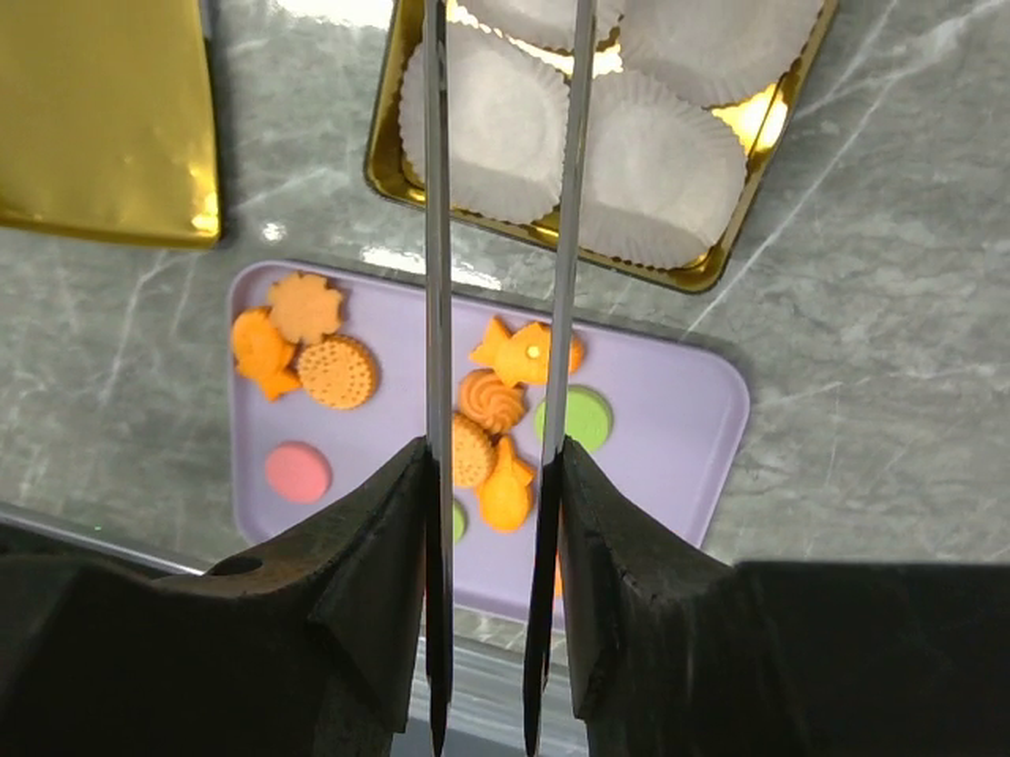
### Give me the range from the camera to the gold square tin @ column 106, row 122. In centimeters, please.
It's 34.3 centimeters away.

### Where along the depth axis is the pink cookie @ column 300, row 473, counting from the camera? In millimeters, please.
Somewhere near 412 millimeters.

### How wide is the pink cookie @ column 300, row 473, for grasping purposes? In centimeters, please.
My estimate is 4.4 centimeters.

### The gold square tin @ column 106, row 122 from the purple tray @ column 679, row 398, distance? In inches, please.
Estimated: 14.1 inches.

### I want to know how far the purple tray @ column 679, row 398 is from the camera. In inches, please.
Its depth is about 14.0 inches.

